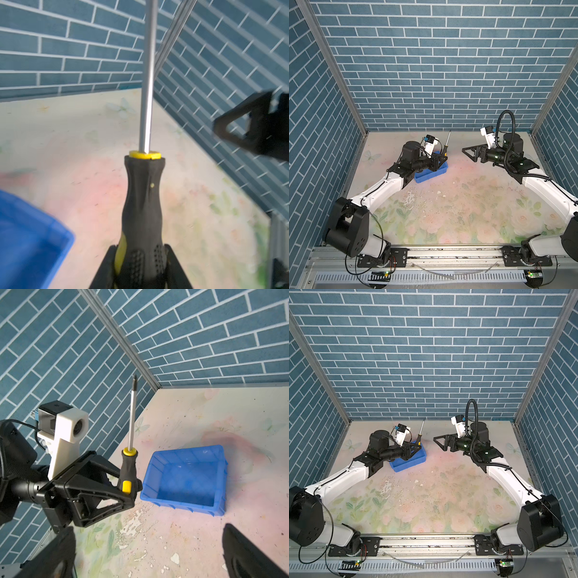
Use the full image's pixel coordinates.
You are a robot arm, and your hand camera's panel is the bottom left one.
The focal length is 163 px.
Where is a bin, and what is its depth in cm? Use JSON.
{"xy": [186, 452], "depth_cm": 42.3}
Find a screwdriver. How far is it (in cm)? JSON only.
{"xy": [129, 469], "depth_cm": 20.3}
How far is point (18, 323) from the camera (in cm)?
52.3
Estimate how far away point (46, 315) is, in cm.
55.6
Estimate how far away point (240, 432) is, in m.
0.413
